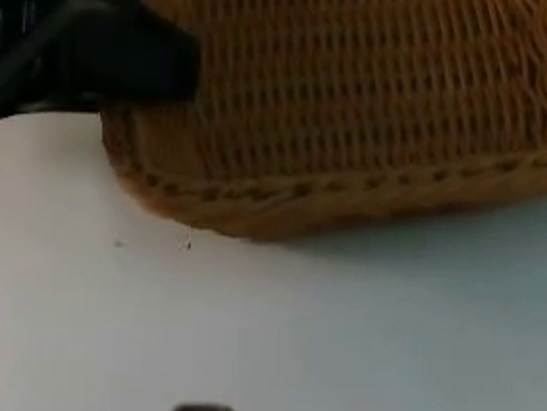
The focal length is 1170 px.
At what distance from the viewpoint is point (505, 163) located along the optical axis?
38.9cm

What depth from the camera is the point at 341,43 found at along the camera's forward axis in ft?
1.62

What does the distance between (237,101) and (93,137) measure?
0.06 meters

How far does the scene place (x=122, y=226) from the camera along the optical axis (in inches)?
18.11

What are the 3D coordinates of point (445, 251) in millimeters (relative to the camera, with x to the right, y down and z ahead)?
(66, 18, 451)

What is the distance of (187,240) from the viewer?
1.497ft

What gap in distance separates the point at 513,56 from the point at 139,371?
0.21 m

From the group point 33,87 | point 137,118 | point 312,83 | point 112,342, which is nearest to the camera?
point 33,87

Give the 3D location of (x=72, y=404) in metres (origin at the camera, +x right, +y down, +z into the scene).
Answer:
(-0.073, 0.072, 0.428)

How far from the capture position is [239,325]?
0.44 m

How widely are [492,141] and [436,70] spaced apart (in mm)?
38

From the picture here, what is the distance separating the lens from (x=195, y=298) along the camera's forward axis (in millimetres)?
446

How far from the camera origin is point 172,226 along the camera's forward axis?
1.505 feet

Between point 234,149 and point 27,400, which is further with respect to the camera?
point 234,149

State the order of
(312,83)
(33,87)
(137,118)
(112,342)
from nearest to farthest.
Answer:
1. (33,87)
2. (137,118)
3. (112,342)
4. (312,83)

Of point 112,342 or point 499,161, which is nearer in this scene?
point 499,161

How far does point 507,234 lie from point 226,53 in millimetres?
139

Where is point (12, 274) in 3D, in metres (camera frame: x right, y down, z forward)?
(-0.100, 0.027, 0.452)

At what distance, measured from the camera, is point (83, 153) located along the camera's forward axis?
0.48 m

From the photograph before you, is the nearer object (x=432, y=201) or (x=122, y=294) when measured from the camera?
(x=432, y=201)

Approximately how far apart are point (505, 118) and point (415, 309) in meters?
0.10

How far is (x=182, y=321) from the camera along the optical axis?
44.2 cm

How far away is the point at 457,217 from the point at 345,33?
3.76 inches
